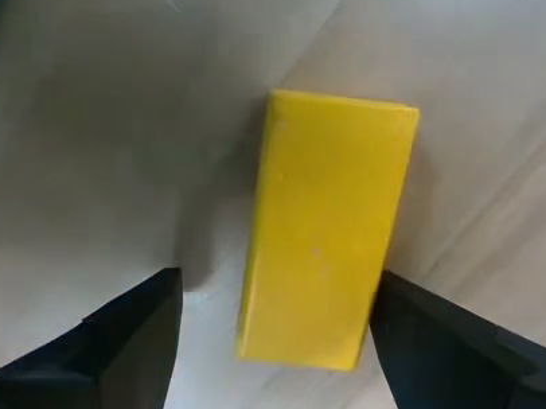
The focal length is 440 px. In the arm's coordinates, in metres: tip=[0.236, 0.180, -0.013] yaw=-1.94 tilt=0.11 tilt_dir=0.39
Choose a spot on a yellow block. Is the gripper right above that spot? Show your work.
Yellow block: at (327, 229)
Spot straight below the gripper: (282, 291)
Error right in the image ≈ 0.008 m
Error up in the image ≈ 0.021 m
Image right, in the arm's axes = (cos(yaw), sin(yaw)) = (cos(-1.94), sin(-1.94)) = (-0.361, -0.933)
Image up, in the arm's axes = (-sin(yaw), cos(yaw)) = (0.933, -0.361)
Move = error right × image right + error up × image up = 0.008 × (-0.361, -0.933) + 0.021 × (0.933, -0.361) = (0.017, -0.015) m
Target = tip + move = (0.236, 0.180) + (0.017, -0.015) = (0.253, 0.165) m
Distance to move = √(0.017² + (-0.015)²) = 0.023 m
Lined up (within 0.02 m)? 0.023 ≥ 0.02, so no
